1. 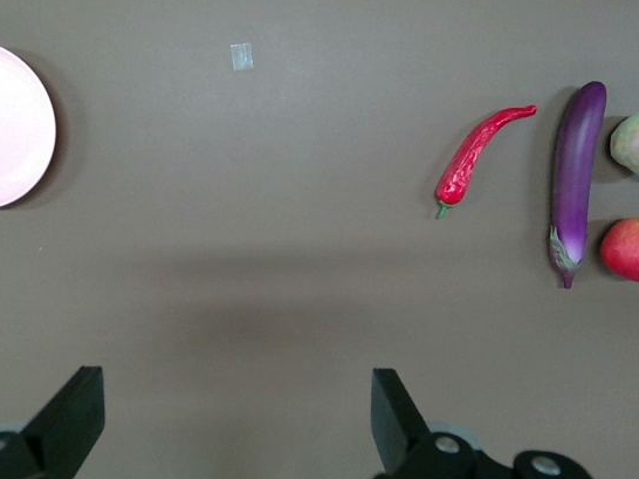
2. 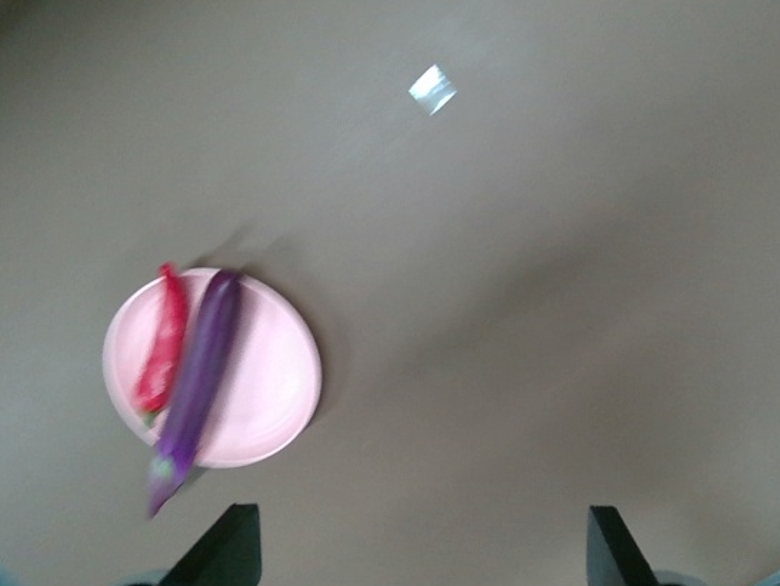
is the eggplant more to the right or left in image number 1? Right
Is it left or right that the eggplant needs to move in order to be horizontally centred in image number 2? Right
